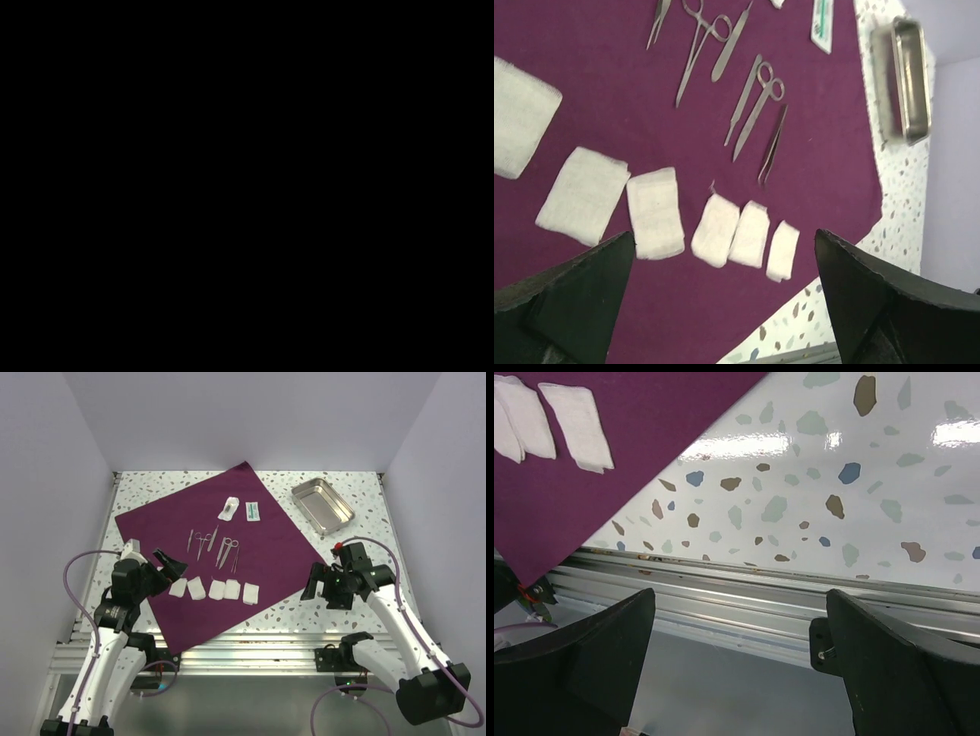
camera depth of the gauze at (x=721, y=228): 329 mm
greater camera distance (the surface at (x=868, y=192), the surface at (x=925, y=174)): the surface at (x=925, y=174)
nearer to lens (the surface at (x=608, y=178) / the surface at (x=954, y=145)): the surface at (x=608, y=178)
